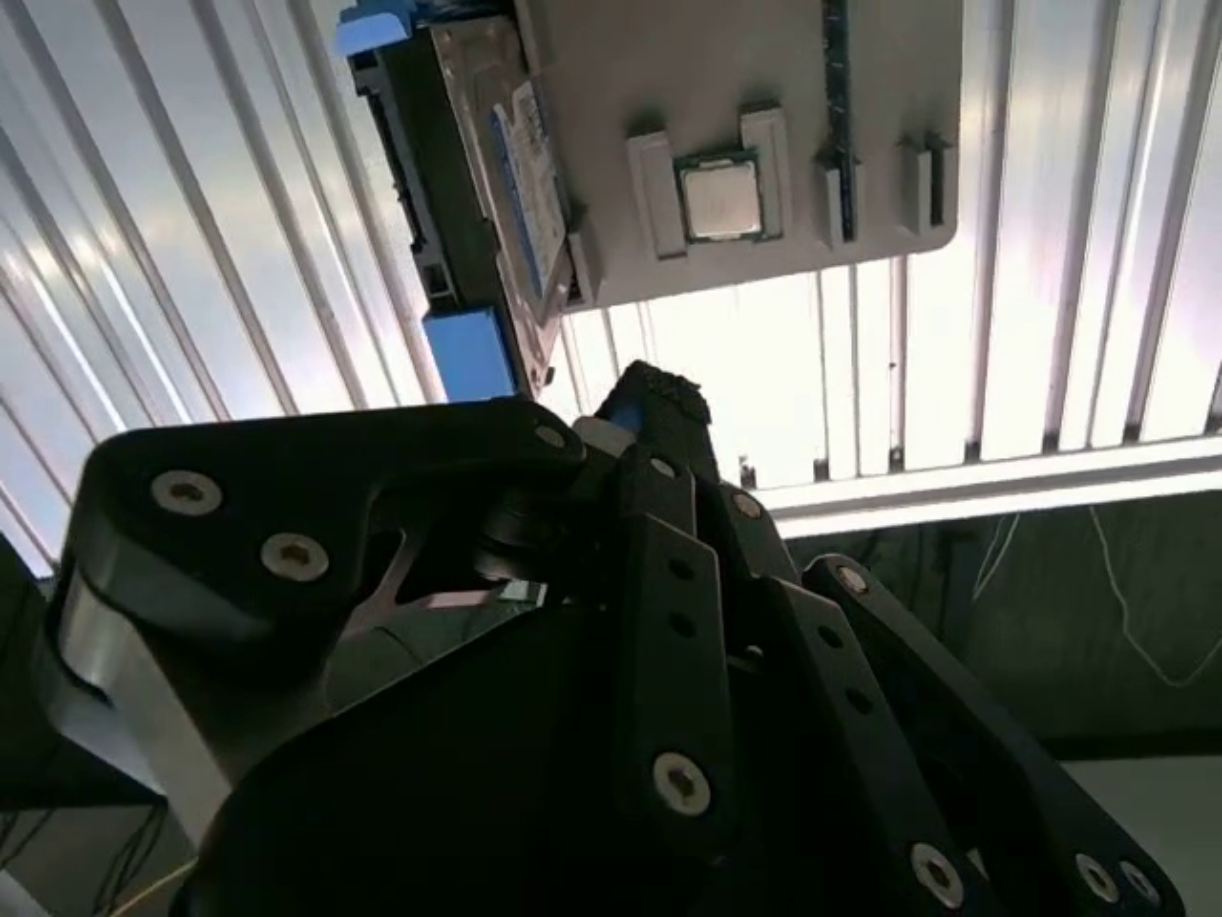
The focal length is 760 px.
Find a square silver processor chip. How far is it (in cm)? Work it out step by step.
Location: (718, 186)
Edges: (716, 162), (727, 237)
Span in pixels = √((727 - 716)² + (237 - 162)²) = 76 px
Actual span ≈ 3.2 cm
Distance = focal length · actual span / span in pixels = 760 · 3.2 / 76 = 32.0 cm
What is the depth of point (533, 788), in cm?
6.8
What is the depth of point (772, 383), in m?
0.389
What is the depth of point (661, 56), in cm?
30.4
